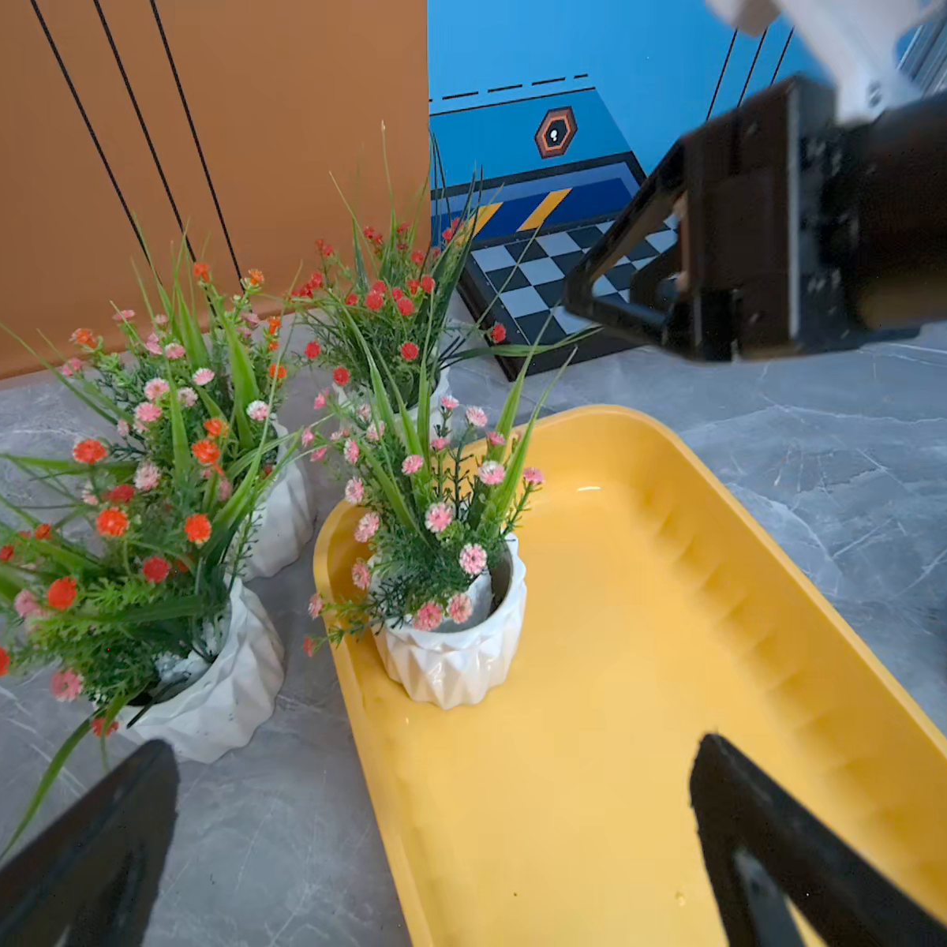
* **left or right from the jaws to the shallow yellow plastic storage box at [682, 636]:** Right
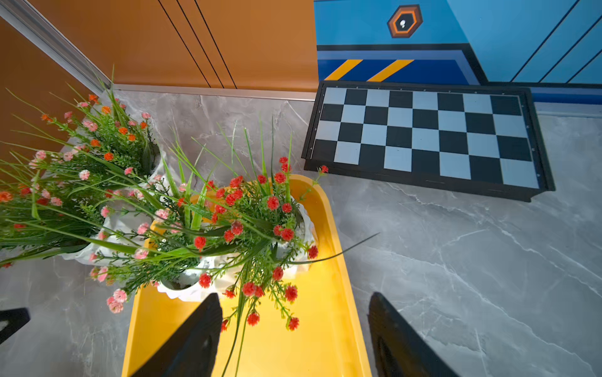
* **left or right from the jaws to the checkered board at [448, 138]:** Right
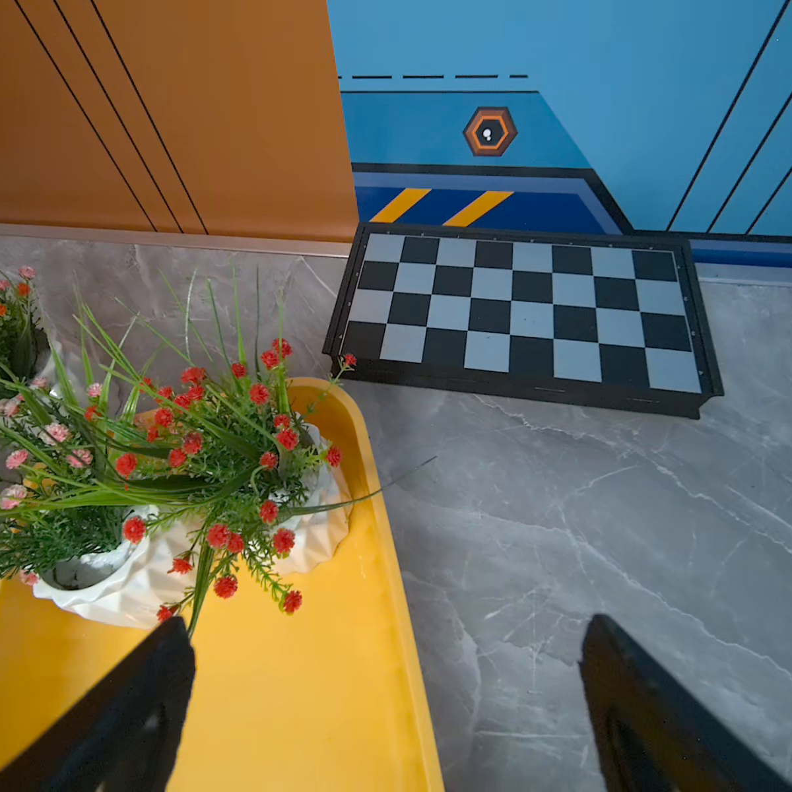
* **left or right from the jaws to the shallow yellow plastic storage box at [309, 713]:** Left
